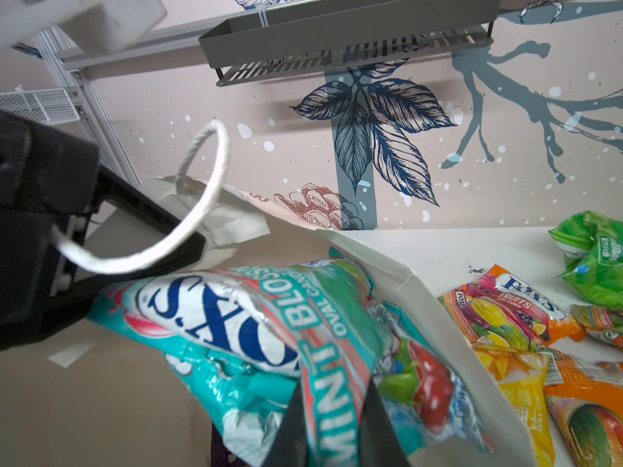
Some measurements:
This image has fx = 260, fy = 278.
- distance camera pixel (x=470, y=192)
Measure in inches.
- 21.3 inches
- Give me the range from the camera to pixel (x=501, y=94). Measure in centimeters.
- 44.5 centimeters
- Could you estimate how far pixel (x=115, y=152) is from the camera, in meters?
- 0.698 meters
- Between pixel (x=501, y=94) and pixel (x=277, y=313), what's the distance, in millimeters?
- 573 millimeters
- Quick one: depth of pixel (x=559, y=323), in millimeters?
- 306 millimeters
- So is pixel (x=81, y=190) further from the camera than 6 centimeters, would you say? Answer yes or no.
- yes
